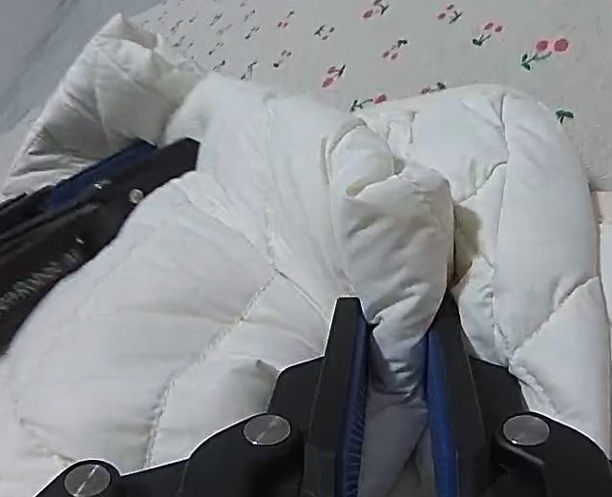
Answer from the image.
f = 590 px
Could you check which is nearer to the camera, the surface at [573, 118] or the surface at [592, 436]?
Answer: surface at [592, 436]
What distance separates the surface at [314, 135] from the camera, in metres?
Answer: 0.155
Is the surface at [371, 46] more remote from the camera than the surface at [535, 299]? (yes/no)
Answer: Yes
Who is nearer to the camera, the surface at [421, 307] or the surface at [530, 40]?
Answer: surface at [421, 307]
